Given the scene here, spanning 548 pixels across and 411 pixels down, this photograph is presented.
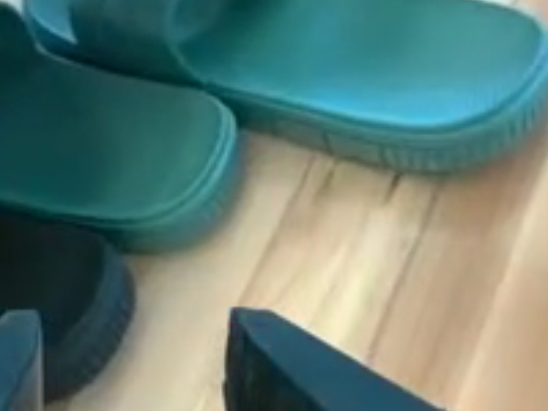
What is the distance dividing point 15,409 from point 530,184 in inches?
12.63

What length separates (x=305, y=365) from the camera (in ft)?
0.292

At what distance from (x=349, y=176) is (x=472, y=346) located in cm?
9.1

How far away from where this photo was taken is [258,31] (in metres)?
0.416

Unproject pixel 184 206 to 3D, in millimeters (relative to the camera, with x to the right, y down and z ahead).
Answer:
(-38, 1, 369)

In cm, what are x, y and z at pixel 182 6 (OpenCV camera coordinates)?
(-4.2, -9.0, 40.4)

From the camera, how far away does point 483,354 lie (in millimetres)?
334

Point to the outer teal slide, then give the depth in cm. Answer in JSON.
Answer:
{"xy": [300, 34], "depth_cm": 41.3}

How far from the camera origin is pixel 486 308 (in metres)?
0.344

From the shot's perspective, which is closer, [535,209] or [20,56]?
[535,209]

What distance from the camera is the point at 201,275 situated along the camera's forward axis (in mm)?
376

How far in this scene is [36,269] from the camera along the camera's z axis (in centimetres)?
35.9

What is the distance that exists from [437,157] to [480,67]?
0.042 m

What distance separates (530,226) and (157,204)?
141 mm

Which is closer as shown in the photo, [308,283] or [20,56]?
[308,283]

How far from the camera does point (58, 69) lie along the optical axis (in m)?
0.432

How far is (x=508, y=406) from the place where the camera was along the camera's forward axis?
0.321 meters
